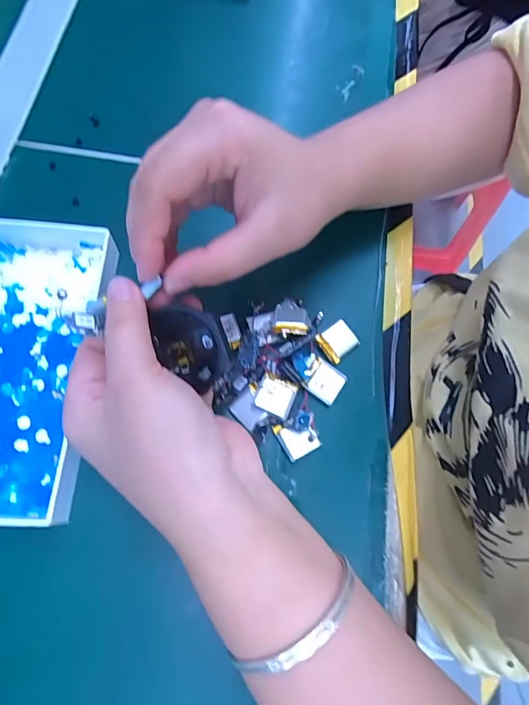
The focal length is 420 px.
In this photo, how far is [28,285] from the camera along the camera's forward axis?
26.8 cm

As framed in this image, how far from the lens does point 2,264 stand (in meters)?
0.271

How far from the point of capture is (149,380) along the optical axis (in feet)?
0.563

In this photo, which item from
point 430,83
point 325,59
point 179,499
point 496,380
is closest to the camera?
point 179,499

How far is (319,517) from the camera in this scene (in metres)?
0.247

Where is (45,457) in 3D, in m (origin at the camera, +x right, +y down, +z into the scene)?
(-0.127, 0.061, 0.239)

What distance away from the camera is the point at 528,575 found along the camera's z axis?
224 mm

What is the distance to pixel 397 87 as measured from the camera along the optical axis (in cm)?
36.8

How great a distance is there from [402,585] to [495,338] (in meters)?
0.149

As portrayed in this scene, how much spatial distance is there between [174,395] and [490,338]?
19.4cm

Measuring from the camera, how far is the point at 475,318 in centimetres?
34.0

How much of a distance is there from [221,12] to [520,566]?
47.9cm

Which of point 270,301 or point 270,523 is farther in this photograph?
point 270,301

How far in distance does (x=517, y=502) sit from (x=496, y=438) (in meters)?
0.034

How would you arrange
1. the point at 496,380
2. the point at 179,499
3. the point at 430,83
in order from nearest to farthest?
the point at 179,499, the point at 496,380, the point at 430,83

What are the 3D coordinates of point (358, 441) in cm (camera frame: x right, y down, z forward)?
(5.7, 5.5, 26.1)

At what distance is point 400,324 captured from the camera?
0.942ft

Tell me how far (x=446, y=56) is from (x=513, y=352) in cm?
55.0

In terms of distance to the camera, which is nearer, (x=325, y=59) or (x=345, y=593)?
(x=345, y=593)

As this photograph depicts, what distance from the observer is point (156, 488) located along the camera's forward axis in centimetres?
15.9

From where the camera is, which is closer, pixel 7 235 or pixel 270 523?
pixel 270 523

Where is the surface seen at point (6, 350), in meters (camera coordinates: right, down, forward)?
(-0.160, 0.000, 0.254)

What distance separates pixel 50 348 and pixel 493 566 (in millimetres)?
292
